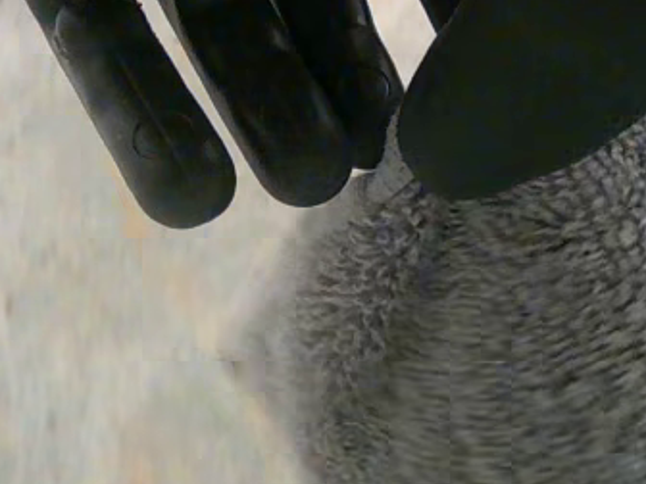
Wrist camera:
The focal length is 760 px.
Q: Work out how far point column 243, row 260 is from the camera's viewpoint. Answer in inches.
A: It's 21.7 inches away.
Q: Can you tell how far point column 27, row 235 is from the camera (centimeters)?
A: Around 57.4 centimeters.
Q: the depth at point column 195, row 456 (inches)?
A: About 20.6 inches from the camera.
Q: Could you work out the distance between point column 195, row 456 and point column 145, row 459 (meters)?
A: 0.034 meters or so.
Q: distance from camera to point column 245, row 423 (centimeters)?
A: It's roughly 52.5 centimeters from the lens.
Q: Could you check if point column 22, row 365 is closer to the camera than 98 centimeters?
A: Yes.
